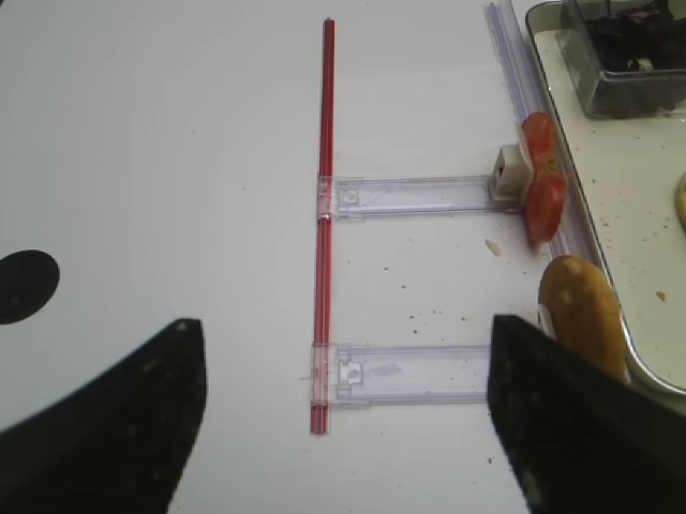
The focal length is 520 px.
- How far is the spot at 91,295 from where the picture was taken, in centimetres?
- 37.7 cm
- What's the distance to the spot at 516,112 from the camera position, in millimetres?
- 448 mm
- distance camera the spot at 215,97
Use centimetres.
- 48.1 cm
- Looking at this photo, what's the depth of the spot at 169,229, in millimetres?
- 404 mm
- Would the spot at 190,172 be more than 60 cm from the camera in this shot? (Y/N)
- N
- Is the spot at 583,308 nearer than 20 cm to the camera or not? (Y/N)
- N
